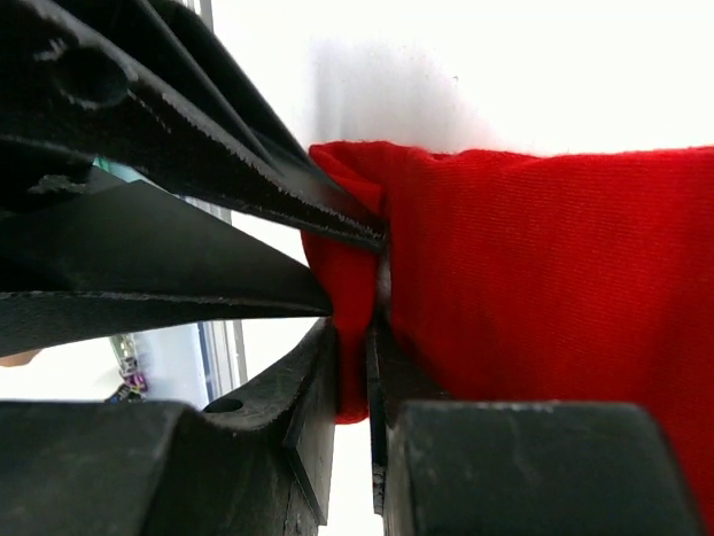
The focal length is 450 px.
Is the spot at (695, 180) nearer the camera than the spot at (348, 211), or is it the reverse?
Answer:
The spot at (695, 180) is nearer the lens.
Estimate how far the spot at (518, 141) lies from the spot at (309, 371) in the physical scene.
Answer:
About 2.7 inches apart.
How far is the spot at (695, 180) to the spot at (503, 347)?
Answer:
About 2.1 inches, straight-line.
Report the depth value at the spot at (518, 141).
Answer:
The depth is 3.9 inches.
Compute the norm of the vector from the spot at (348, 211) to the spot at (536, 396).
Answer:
Around 2.5 inches, point to point.
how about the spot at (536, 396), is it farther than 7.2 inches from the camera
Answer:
No.
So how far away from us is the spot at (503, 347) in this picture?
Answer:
Maybe 4.2 inches.
